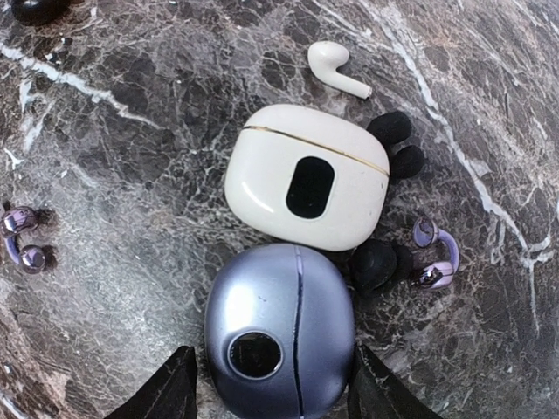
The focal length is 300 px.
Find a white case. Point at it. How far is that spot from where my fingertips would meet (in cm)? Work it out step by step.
Where the fingertips would meet: pixel (272, 362), depth ≈ 9.4 cm
White case: pixel (282, 134), depth ≈ 8.9 cm
Forward = object depth − fingertip depth = 8.9 − 9.4 = -0.5 cm
Right of the fingertips ≈ 0.3 cm
Down from the fingertips ≈ -7.5 cm
Straight-line distance = √(forward² + right² + down²) = √((-0.5)² + 0.3² + (-7.5)²) = 7.5 cm
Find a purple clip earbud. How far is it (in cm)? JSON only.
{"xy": [435, 277], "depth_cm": 9.6}
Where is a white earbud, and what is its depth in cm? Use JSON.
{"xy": [327, 56], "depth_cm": 10.7}
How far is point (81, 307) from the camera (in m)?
0.102
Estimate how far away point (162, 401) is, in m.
0.062
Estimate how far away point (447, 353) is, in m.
0.108
